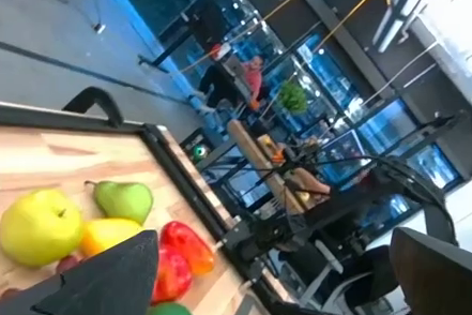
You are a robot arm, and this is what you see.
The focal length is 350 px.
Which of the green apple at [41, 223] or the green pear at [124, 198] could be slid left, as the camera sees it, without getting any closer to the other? the green apple
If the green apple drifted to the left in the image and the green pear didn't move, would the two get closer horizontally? no
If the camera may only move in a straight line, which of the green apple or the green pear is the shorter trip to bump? the green apple
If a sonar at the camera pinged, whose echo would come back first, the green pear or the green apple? the green apple
